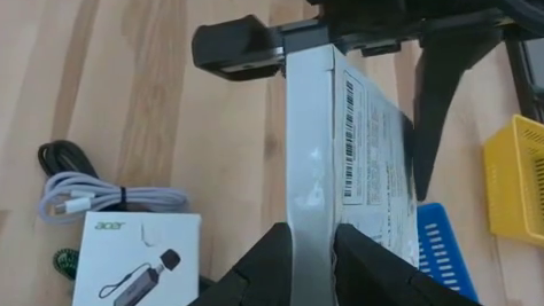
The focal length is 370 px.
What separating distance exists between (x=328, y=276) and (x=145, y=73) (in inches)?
12.77

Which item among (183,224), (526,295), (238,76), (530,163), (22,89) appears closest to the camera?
(238,76)

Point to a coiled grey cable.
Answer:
[98,198]

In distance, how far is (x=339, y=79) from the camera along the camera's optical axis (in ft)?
0.354

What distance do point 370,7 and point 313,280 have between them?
124 mm

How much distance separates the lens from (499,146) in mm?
461

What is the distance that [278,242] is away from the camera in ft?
0.292

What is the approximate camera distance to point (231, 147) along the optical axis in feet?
1.225

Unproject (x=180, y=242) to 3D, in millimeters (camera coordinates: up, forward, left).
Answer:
(-67, 276, 68)

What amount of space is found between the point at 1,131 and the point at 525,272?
0.579m

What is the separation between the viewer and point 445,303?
0.198 ft

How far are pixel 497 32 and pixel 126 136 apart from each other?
0.295m

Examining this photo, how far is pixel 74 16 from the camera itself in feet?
1.202

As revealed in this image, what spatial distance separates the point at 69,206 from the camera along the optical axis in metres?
0.270

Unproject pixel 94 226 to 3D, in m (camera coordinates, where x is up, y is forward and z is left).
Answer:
(-0.054, 0.270, 0.129)

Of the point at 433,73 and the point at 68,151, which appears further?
the point at 68,151

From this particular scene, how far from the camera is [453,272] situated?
0.355 metres

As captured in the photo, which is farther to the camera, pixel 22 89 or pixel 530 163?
pixel 530 163
